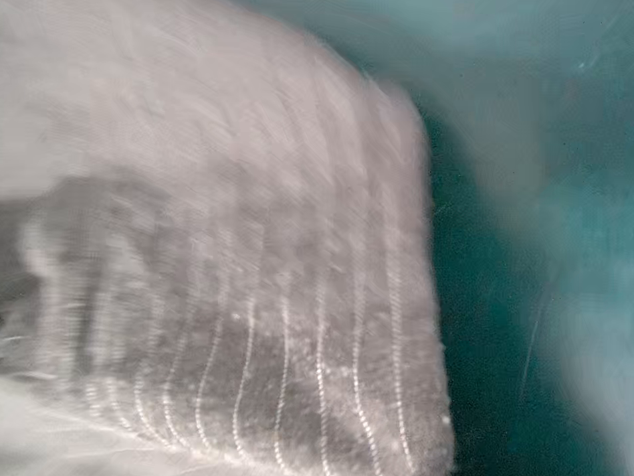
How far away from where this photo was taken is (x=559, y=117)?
5.11 inches

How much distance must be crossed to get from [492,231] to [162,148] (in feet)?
0.37

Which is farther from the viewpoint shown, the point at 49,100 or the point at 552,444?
the point at 49,100

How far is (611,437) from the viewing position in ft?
0.45

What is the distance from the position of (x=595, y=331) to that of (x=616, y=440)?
0.127 ft

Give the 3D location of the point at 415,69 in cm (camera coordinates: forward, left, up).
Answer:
(14.8, -3.4, 5.2)

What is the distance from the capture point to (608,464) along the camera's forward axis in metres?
0.14

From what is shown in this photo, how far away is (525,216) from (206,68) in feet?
0.38

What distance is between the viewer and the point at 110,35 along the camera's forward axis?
0.591 ft

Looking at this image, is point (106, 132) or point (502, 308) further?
point (106, 132)

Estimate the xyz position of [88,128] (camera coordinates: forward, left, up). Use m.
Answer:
(0.181, 0.077, 0.035)

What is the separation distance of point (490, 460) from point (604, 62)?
136mm

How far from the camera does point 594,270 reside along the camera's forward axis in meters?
0.13

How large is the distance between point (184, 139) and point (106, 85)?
3.7cm

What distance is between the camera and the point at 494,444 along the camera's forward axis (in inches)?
6.20

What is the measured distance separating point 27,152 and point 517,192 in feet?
0.60

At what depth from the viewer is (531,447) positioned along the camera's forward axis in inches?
5.93

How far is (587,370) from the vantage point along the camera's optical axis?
136mm

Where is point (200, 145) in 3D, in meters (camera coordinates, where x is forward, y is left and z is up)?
(0.161, 0.036, 0.028)

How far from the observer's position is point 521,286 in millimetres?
143
